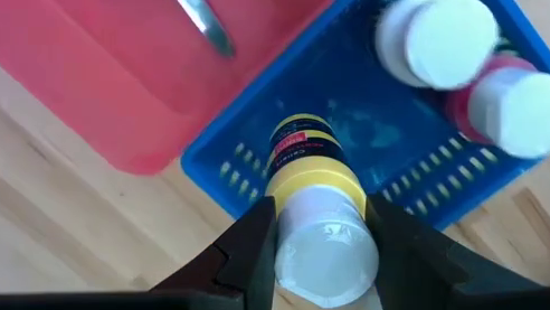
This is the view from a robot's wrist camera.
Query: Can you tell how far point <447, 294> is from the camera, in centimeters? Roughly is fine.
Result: Around 6 cm.
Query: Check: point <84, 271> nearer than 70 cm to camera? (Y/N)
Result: Y.
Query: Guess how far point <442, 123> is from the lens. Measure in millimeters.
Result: Around 212 mm.
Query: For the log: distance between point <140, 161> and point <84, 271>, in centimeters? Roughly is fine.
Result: Around 16 cm.
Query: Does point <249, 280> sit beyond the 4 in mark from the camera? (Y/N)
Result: N.
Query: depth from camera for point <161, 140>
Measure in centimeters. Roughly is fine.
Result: Around 22 cm.
